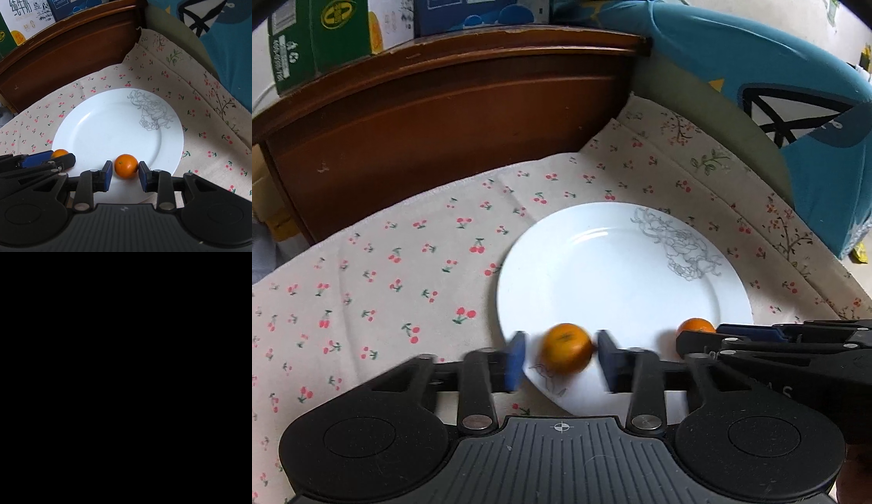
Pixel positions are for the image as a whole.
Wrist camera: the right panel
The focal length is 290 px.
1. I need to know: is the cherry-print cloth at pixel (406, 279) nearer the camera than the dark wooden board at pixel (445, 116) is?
Yes.
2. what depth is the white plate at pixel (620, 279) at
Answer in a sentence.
The camera is 0.229 m from the white plate at pixel (620, 279).
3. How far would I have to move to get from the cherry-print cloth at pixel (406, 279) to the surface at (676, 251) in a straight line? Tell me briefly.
Somewhere around 0.237 m.
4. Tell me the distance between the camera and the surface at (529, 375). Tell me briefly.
It's 0.164 m away.
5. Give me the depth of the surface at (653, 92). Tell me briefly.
The depth is 0.299 m.
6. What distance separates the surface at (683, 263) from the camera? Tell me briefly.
Roughly 0.244 m.
